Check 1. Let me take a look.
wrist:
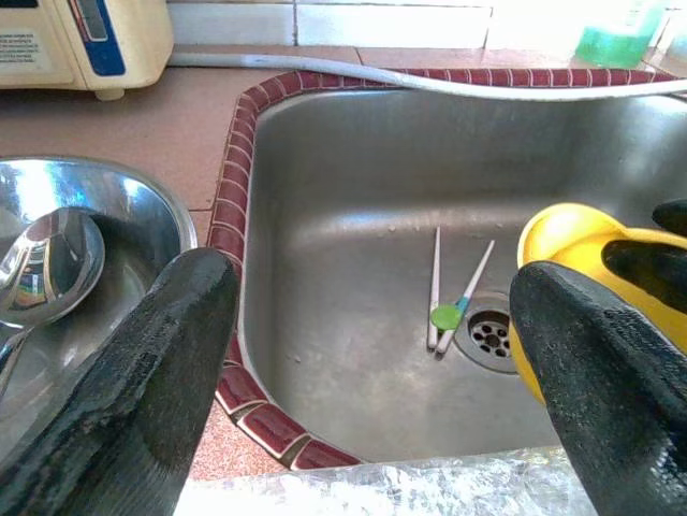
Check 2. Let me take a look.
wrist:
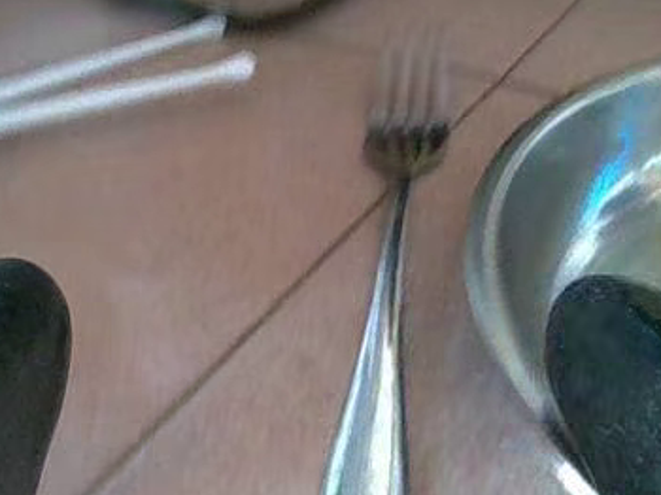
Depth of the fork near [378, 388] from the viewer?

approximately 16.2 centimeters

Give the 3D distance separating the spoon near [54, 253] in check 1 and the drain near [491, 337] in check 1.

approximately 32.2 centimeters

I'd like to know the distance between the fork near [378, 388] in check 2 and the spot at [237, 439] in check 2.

approximately 3.2 centimeters

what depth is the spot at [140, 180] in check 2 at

approximately 22.7 centimeters

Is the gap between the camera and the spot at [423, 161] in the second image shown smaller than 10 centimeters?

nope

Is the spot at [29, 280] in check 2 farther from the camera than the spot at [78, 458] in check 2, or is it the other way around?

the spot at [78, 458] in check 2

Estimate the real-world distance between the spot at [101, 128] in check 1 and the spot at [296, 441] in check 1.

approximately 24.8 centimeters

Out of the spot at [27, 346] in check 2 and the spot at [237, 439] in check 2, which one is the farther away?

the spot at [237, 439] in check 2

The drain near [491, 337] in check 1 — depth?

approximately 37.2 centimeters

